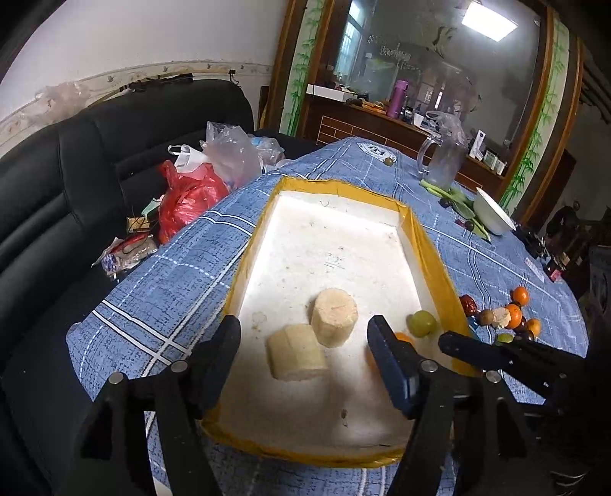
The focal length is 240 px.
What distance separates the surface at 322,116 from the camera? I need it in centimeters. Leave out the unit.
115.8
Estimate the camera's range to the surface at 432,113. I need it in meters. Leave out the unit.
0.976
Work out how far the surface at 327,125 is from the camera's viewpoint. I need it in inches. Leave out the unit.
46.1
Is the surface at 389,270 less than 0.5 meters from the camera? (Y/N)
Y
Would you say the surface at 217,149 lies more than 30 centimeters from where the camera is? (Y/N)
Y
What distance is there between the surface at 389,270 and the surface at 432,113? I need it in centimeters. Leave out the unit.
123.9
